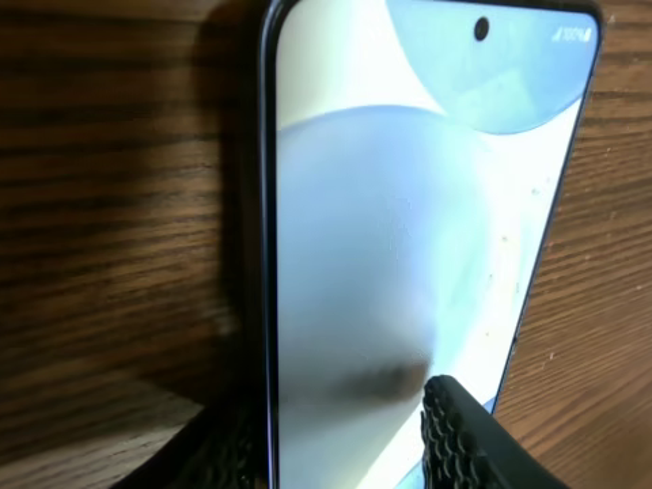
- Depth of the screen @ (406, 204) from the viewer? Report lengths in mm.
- Somewhere near 80 millimeters.
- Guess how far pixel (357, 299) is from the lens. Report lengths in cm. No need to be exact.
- 8 centimeters.
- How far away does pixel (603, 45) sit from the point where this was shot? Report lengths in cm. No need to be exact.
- Roughly 10 centimeters.
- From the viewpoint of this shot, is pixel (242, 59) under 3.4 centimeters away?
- No
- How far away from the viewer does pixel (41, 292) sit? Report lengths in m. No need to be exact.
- The camera is 0.07 meters from pixel (41, 292).
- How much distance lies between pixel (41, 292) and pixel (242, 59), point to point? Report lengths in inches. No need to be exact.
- It comes to 2 inches.
